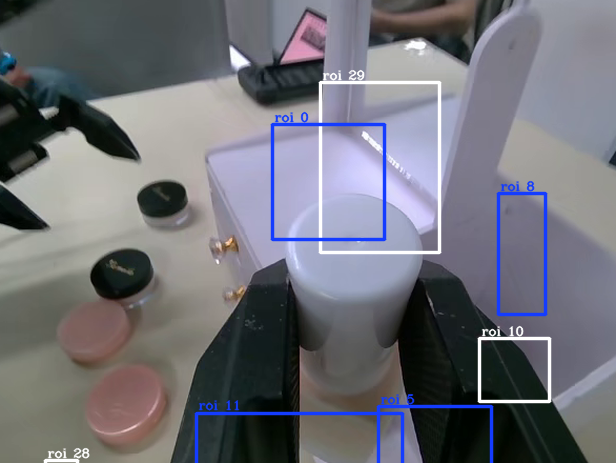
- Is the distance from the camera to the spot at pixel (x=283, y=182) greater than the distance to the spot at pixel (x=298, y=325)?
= yes
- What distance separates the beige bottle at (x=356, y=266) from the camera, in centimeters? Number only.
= 7.5
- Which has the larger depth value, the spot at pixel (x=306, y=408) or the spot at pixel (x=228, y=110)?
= spot at pixel (x=228, y=110)
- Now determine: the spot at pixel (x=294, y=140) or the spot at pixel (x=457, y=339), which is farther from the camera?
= spot at pixel (x=294, y=140)
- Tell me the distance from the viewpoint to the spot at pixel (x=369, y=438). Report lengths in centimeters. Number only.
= 10.3
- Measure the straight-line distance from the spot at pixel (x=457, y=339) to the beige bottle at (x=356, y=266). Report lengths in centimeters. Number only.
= 2.1
